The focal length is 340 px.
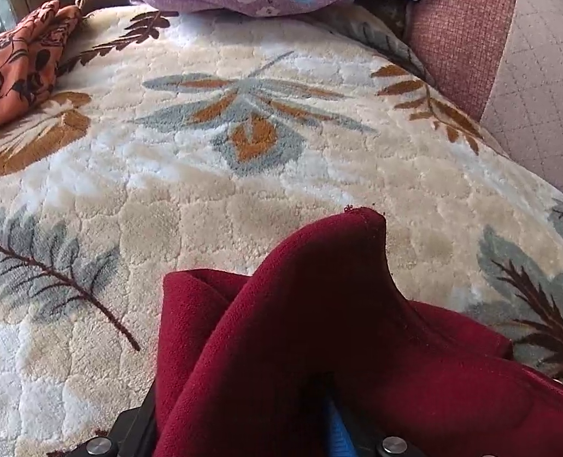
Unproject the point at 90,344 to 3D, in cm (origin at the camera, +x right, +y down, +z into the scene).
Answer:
(-8.6, 5.0, 12.9)

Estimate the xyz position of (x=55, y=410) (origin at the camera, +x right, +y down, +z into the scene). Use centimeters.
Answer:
(-9.9, 7.6, 10.7)

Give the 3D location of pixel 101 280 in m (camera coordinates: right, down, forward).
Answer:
(-0.088, 0.023, 0.147)

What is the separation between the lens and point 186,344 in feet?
0.30

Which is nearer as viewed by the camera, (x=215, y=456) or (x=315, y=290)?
(x=215, y=456)

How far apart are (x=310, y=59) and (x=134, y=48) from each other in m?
0.18

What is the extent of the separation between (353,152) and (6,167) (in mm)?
259

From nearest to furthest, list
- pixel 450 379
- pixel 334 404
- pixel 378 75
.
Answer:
pixel 334 404, pixel 450 379, pixel 378 75

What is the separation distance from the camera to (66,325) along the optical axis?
132 millimetres

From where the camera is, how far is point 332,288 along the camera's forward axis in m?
0.11

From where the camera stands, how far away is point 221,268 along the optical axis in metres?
0.16

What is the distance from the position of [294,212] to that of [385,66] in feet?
0.62

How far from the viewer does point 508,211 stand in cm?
20.3

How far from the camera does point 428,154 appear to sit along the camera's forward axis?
0.22m

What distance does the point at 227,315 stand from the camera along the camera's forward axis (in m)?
0.09

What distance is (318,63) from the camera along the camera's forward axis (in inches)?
10.63

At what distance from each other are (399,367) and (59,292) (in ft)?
0.53

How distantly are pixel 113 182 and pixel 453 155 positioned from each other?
234 millimetres

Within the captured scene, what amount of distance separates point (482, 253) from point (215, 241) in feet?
0.51

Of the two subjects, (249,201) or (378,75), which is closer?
(249,201)

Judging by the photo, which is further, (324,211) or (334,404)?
(324,211)

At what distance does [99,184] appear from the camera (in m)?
0.18

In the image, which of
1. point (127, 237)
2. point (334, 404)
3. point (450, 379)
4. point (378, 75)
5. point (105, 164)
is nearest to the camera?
point (334, 404)
